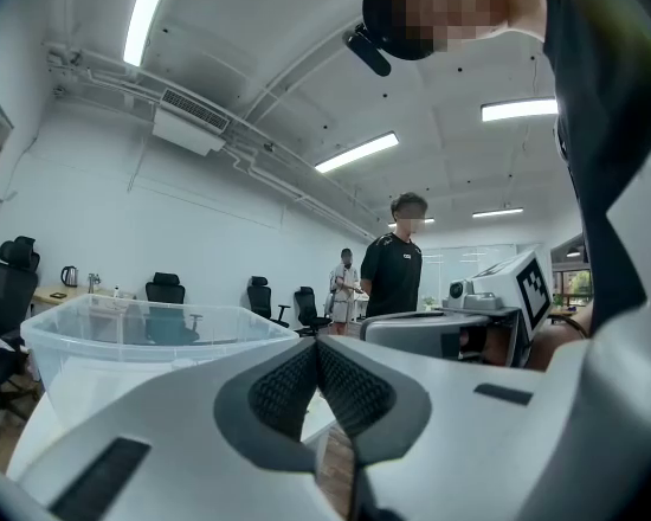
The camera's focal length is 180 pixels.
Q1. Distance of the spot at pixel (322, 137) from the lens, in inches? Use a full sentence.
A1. The range from the camera to the spot at pixel (322, 137) is 111.3 inches.

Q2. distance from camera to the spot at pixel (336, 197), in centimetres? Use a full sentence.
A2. The spot at pixel (336, 197) sits 464.0 centimetres from the camera.

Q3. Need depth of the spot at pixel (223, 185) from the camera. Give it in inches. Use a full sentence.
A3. In this image, the depth of the spot at pixel (223, 185) is roughly 102.5 inches.

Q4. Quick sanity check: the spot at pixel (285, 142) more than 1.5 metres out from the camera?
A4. yes

